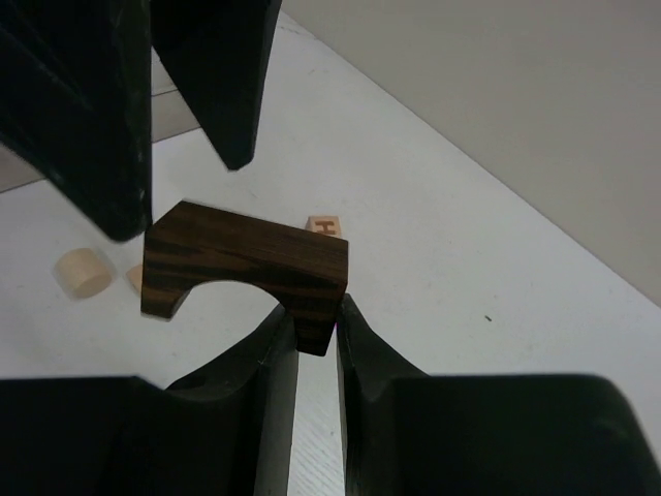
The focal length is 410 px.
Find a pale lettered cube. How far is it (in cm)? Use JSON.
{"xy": [324, 224], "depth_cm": 39.2}
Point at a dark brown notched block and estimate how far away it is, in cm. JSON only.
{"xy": [242, 264], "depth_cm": 11.8}
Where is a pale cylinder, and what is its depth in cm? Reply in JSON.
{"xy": [83, 273], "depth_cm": 31.1}
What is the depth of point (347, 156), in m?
0.486
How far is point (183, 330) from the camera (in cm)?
33.6
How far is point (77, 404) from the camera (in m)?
0.033
